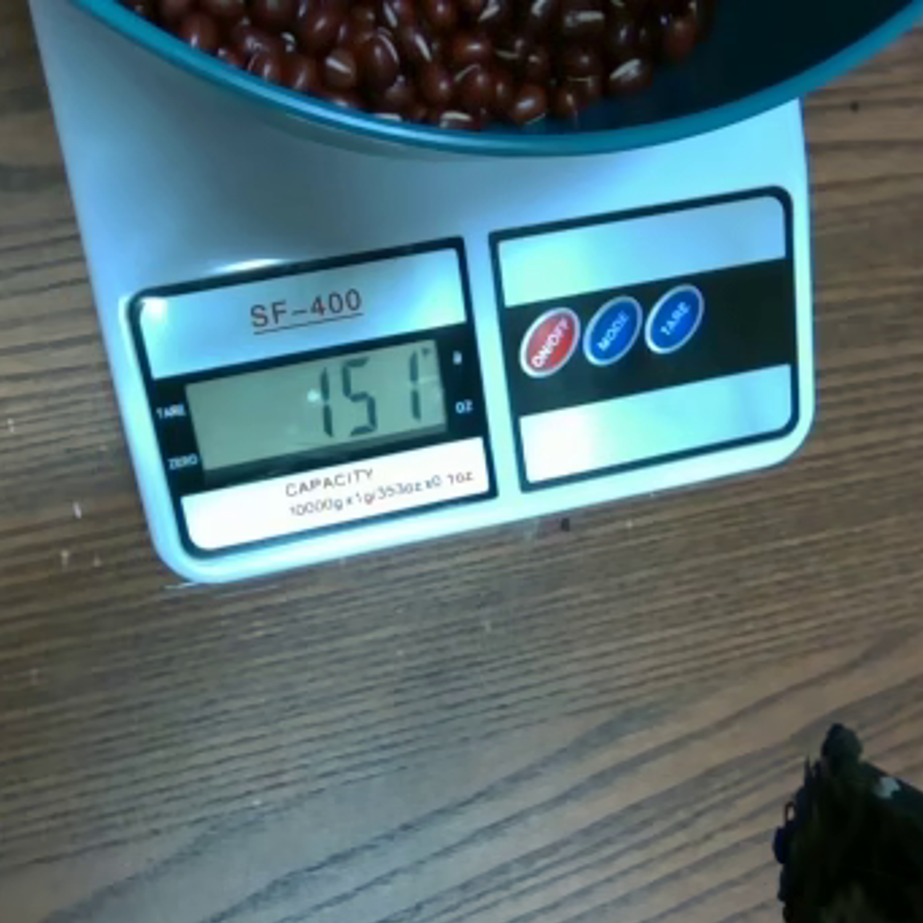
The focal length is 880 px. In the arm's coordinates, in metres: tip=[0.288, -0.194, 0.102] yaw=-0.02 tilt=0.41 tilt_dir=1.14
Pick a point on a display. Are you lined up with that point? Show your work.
Display: pixel (349, 400)
Going straight down, the gripper lands at: (313, 591)
Gap right in the picture ≈ 0.006 m
Gap up in the picture ≈ 0.044 m
Picture right, in the arm's axes = (cos(yaw), sin(yaw)) = (cos(-0.02), sin(-0.02)) = (1.000, -0.020)
Picture up, in the arm's axes = (-sin(yaw), cos(yaw)) = (0.020, 1.000)
Move = gap right · picture right + gap up · picture up = 0.006 · (1.000, -0.020) + 0.044 · (0.020, 1.000) = (0.007, 0.044) m
Target = tip + move = (0.288, -0.194) + (0.007, 0.044) = (0.295, -0.150) m
Distance to move = √(0.007² + 0.044²) = 0.045 m
Lined up (within 0.02 m)? 0.045 ≥ 0.02, so no
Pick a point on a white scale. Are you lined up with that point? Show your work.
White scale: pixel (443, 346)
Going straight down, the gripper lands at: (313, 591)
Gap right in the picture ≈ 0.026 m
Gap up in the picture ≈ 0.056 m
Picture right, in the arm's axes = (cos(yaw), sin(yaw)) = (cos(-0.02), sin(-0.02)) = (1.000, -0.020)
Picture up, in the arm's axes = (-sin(yaw), cos(yaw)) = (0.020, 1.000)
Move = gap right · picture right + gap up · picture up = 0.026 · (1.000, -0.020) + 0.056 · (0.020, 1.000) = (0.027, 0.055) m
Target = tip + move = (0.288, -0.194) + (0.027, 0.055) = (0.315, -0.139) m
Distance to move = √(0.027² + 0.055²) = 0.061 m
Lined up (within 0.02 m)? 0.061 ≥ 0.02, so no
